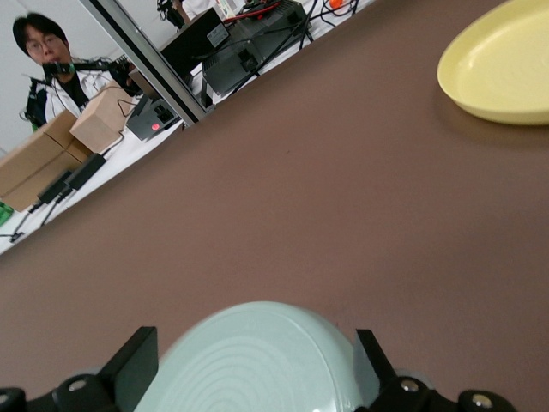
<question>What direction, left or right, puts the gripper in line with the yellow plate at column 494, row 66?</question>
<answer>Right, I think.</answer>
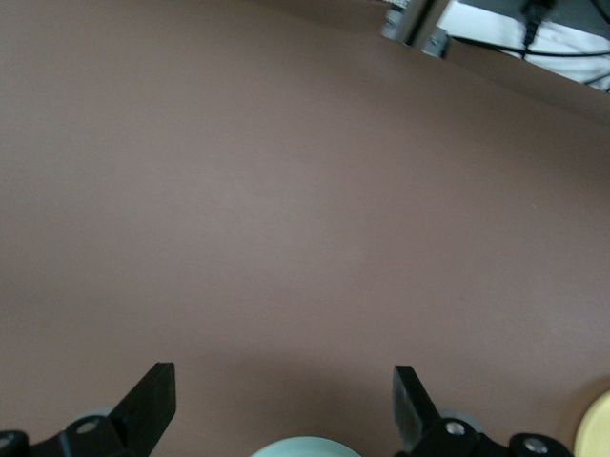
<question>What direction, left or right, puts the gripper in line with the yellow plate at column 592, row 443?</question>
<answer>Right, I think.</answer>
